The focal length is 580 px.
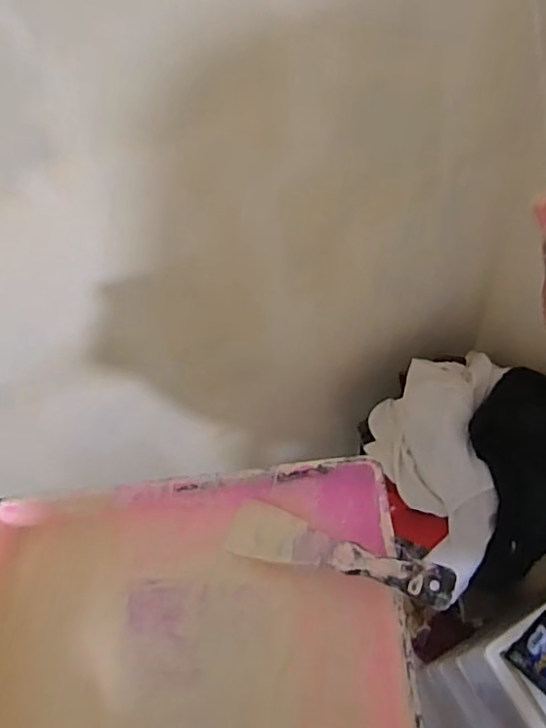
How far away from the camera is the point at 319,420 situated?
1343 mm

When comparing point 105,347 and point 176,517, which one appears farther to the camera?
point 105,347

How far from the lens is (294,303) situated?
3.474 feet

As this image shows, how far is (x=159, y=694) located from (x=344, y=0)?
2.191ft

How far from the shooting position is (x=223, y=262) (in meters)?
0.902

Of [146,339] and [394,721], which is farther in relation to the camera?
[146,339]

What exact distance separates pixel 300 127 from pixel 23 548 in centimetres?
55.0

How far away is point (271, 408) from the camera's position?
4.161ft

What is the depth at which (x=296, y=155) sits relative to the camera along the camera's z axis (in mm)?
751

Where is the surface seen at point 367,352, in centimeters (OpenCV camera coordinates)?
(20.9, -2.7, 124.2)

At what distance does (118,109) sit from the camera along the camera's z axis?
0.633 meters

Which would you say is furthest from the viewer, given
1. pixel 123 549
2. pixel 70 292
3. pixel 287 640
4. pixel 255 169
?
pixel 70 292

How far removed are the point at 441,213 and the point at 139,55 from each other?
530 millimetres

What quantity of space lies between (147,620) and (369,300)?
73.8 cm

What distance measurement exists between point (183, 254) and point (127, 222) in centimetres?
10.6

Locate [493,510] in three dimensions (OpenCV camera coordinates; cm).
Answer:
(39.2, 25.8, 100.0)

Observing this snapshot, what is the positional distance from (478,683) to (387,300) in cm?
83.6

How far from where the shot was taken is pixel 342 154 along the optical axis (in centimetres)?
77.4

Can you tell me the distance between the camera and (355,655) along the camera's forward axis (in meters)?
0.465

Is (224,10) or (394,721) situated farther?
(224,10)

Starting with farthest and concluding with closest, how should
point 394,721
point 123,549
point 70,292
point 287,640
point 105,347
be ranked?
point 105,347
point 70,292
point 123,549
point 287,640
point 394,721

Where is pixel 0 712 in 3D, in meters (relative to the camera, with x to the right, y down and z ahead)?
(-0.221, 0.286, 0.517)

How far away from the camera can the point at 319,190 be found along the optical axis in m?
0.831
